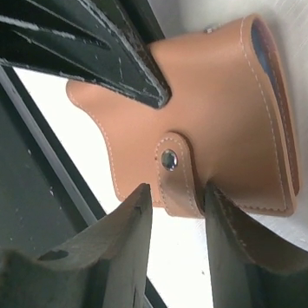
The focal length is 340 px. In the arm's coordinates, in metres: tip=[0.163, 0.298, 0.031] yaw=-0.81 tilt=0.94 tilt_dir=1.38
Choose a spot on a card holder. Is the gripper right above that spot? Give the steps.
Card holder: pixel (224, 104)
Where the gripper would land: (181, 190)
Error right in the image ≈ 0.025 m
Error up in the image ≈ 0.038 m
Image right, in the arm's axes = (cos(yaw), sin(yaw)) = (cos(-0.81), sin(-0.81)) = (0.689, -0.724)
Image up, in the arm's axes = (-sin(yaw), cos(yaw)) = (0.724, 0.689)
Move = error right * image right + error up * image up = 0.025 * (0.689, -0.724) + 0.038 * (0.724, 0.689) = (0.045, 0.008) m
Goal = tip + move = (0.163, 0.298) + (0.045, 0.008) = (0.208, 0.306) m
Length of the move = sqrt(0.045^2 + 0.008^2) = 0.046 m
Lined up (within 0.02 m)? 0.046 >= 0.02, so no
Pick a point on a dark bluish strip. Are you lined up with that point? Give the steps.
Dark bluish strip: pixel (260, 46)
Where the gripper would land: (181, 190)
Error right in the image ≈ 0.040 m
Error up in the image ≈ 0.058 m
Image right, in the arm's axes = (cos(yaw), sin(yaw)) = (cos(-0.81), sin(-0.81)) = (0.689, -0.724)
Image up, in the arm's axes = (-sin(yaw), cos(yaw)) = (0.724, 0.689)
Move = error right * image right + error up * image up = 0.040 * (0.689, -0.724) + 0.058 * (0.724, 0.689) = (0.070, 0.011) m
Goal = tip + move = (0.163, 0.298) + (0.070, 0.011) = (0.233, 0.309) m
Length of the move = sqrt(0.070^2 + 0.011^2) = 0.071 m
Lined up (within 0.02 m)? 0.071 >= 0.02, so no
